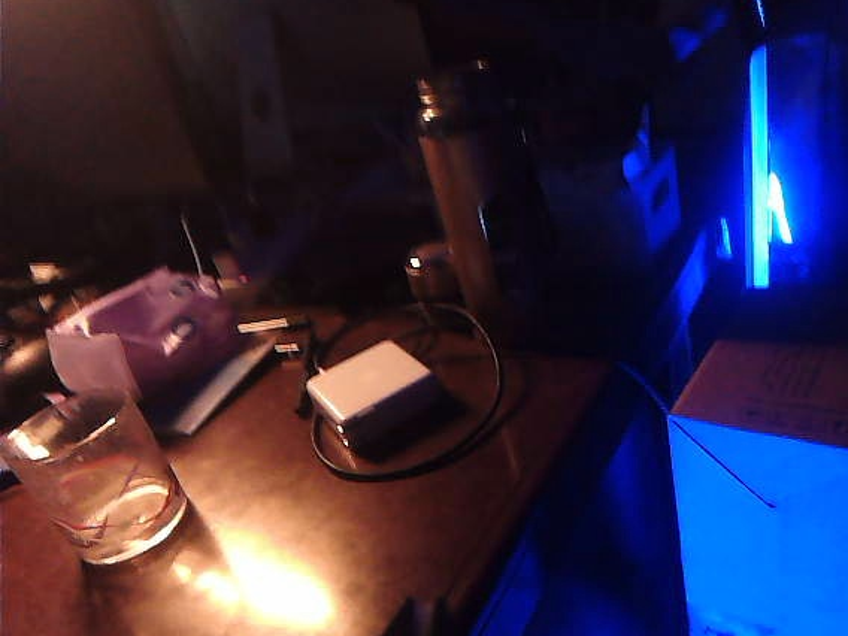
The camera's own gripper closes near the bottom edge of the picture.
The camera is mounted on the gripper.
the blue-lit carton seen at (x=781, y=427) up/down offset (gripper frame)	down by 0.146 meters
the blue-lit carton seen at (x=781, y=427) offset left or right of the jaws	right by 0.163 meters
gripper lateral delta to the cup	left by 0.238 meters
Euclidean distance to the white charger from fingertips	0.409 meters
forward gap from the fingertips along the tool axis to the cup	0.250 meters
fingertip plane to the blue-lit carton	0.231 meters
